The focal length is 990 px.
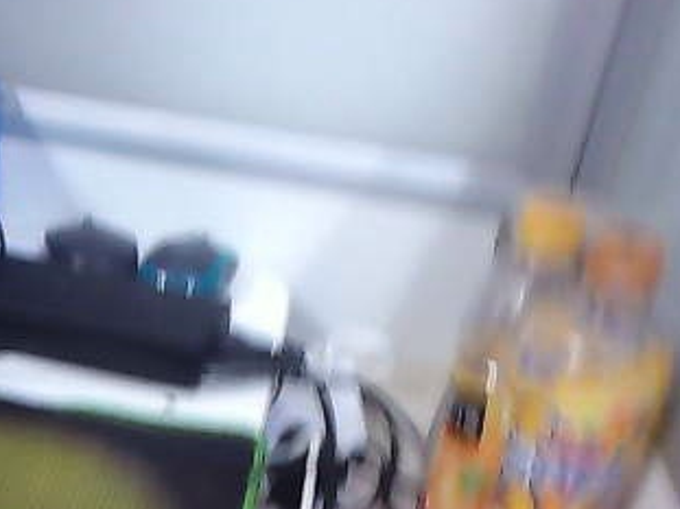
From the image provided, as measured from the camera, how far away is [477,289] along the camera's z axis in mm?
766

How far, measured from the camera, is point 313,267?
766 millimetres

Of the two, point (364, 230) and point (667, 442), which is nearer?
point (667, 442)

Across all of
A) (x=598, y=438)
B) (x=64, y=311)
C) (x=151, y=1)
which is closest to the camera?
(x=598, y=438)

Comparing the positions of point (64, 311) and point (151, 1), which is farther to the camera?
point (151, 1)

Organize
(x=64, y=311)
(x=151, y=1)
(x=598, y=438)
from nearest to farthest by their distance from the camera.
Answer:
(x=598, y=438)
(x=64, y=311)
(x=151, y=1)

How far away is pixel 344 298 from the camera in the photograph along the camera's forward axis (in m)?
0.78

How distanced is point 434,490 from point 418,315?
0.22 metres

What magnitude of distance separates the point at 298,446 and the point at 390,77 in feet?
0.93

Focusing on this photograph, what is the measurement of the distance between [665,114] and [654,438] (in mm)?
200

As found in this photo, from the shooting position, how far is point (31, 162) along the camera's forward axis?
0.74m

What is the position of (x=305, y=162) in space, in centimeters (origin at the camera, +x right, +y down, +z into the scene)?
(-2.6, -6.7, 73.4)

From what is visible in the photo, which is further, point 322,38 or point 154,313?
point 322,38

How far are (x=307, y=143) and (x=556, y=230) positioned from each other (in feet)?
0.98

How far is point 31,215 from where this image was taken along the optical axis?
2.470ft

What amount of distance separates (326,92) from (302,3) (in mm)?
64

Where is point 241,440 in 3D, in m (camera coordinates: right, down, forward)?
(-0.053, 0.100, 0.528)

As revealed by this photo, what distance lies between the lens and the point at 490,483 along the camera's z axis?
0.51 meters

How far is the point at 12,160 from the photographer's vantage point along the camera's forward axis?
0.74 metres

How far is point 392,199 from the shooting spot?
0.75 m

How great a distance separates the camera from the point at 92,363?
568 millimetres

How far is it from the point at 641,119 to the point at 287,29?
248 millimetres

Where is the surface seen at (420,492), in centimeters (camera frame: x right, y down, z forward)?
(4.9, 14.3, 58.9)
